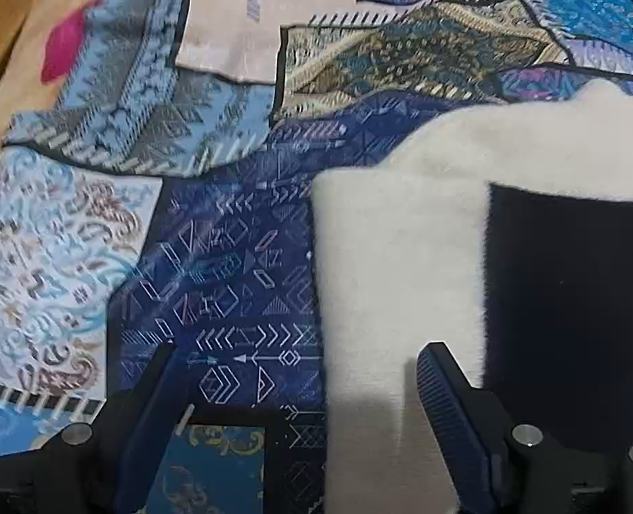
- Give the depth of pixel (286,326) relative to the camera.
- Somewhere near 16.1 cm.
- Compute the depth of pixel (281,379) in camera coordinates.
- 15.2 cm, roughly.
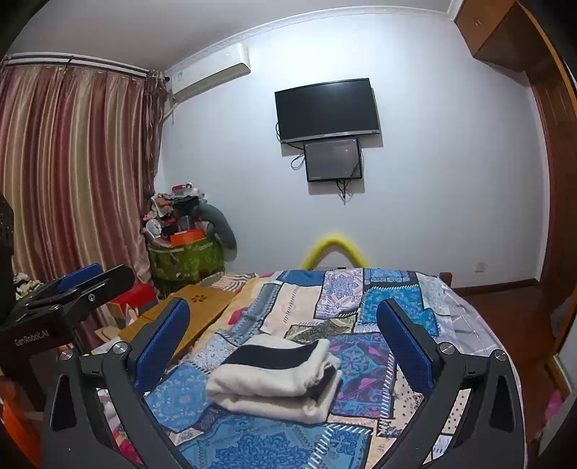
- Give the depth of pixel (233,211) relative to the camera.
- Somewhere near 191.3 cm.
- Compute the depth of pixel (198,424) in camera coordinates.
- 28.5 cm, roughly.
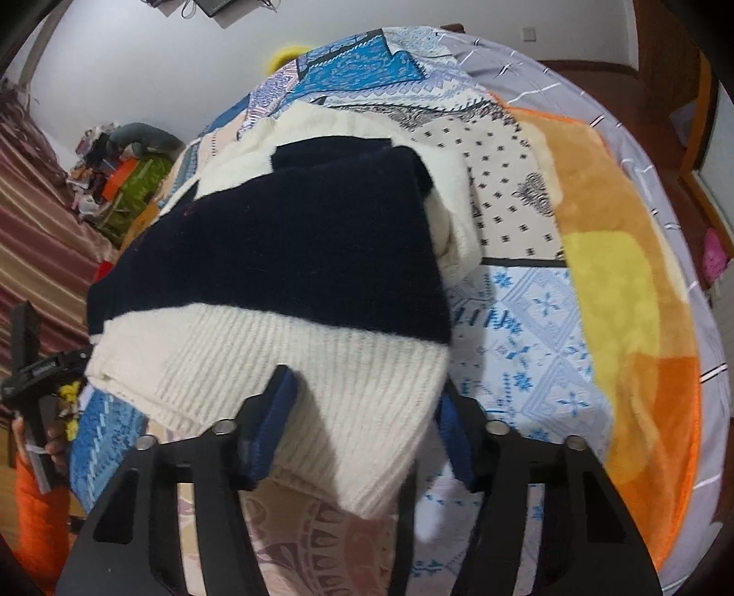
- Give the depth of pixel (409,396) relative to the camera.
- Somewhere near 9.7 cm.
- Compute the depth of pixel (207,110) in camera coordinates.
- 117.4 cm, roughly.
